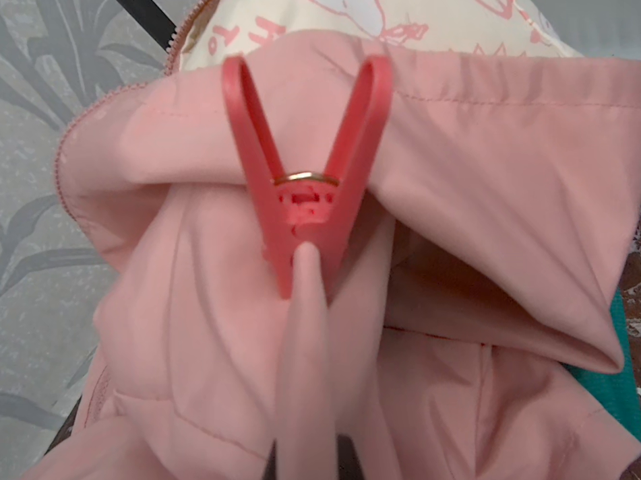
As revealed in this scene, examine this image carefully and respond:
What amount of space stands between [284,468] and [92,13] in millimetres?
645

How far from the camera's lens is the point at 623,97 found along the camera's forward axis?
0.515ft

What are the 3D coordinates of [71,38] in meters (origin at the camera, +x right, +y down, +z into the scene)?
(-0.311, -0.238, 0.555)

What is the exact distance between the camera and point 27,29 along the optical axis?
523 millimetres

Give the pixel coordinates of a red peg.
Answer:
[302, 194]

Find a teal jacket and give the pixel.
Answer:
(624, 389)

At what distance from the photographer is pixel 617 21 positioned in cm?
36.2

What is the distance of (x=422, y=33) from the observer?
163mm

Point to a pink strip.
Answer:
(304, 347)

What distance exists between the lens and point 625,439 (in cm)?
15.2

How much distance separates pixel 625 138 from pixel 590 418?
0.092 m

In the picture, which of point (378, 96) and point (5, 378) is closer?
point (378, 96)

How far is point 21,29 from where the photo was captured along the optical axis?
1.701ft

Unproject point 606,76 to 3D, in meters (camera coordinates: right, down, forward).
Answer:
(0.102, -0.055, 0.157)

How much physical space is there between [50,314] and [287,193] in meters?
0.622

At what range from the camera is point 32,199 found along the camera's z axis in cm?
56.1

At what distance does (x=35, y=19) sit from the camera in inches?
20.71
